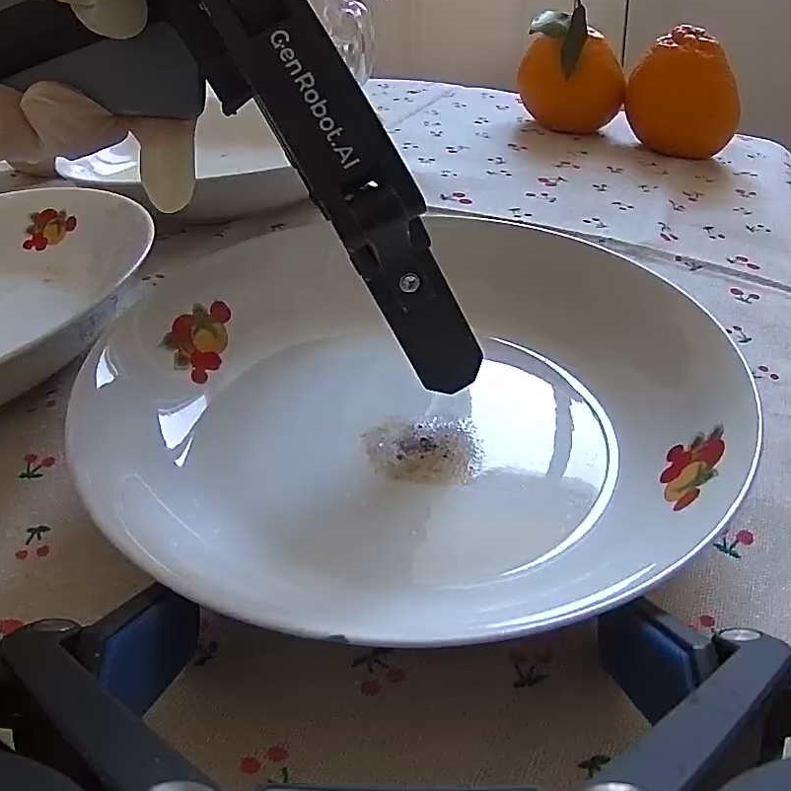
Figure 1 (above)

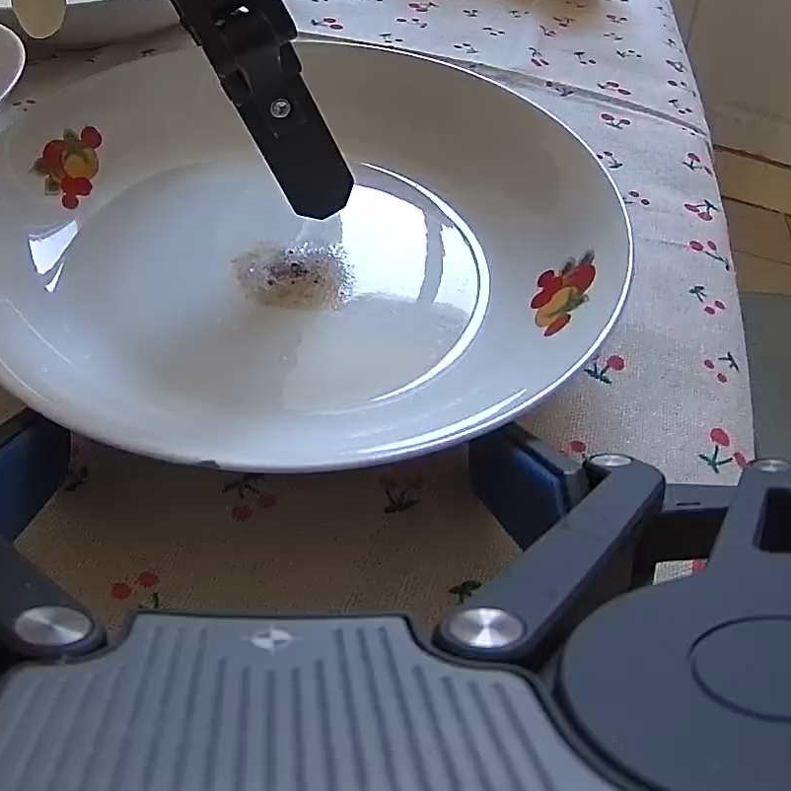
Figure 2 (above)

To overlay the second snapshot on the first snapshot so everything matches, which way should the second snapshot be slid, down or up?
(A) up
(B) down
B
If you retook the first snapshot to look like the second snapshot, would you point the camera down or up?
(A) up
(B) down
B
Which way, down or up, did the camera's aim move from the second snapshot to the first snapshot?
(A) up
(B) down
A
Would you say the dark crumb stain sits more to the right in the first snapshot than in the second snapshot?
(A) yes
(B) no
A
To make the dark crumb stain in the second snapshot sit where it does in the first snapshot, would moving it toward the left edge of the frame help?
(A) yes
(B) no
B
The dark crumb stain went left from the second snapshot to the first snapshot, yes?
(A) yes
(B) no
B
